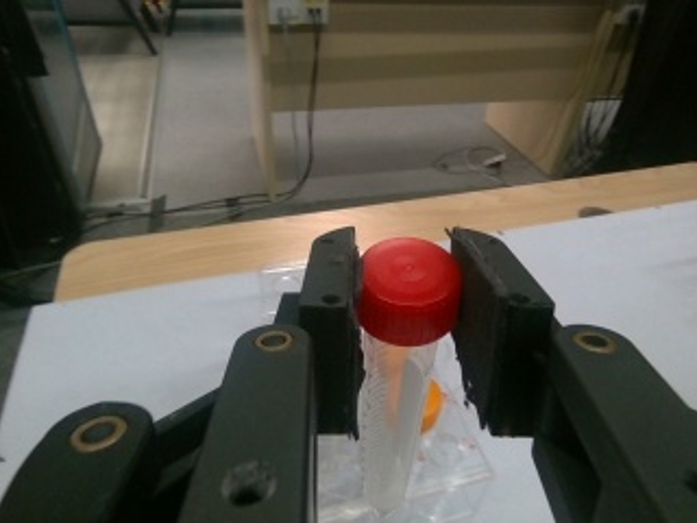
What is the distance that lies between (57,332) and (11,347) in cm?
102.8

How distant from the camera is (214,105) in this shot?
92.98 inches

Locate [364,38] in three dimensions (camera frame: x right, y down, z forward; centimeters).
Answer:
(4.9, -66.3, 140.0)

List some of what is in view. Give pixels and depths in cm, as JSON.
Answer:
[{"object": "red cap", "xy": [410, 290], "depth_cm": 9.6}]

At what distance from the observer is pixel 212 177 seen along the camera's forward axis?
1822 mm

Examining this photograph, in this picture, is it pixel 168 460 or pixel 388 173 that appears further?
pixel 388 173

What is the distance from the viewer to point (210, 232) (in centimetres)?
46.6

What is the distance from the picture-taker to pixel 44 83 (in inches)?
46.55

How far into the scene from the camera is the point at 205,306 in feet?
1.192

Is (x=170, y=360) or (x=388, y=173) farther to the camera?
(x=388, y=173)

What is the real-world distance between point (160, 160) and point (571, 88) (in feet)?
5.227

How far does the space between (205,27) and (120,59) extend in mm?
888

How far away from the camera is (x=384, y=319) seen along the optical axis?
0.316 feet

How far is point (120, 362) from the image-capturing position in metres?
0.318

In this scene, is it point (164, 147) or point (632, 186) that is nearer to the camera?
point (632, 186)

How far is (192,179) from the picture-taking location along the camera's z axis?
180.6cm

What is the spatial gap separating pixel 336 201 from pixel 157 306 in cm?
138.5

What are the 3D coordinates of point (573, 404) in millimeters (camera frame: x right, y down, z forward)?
(30, 19, 63)
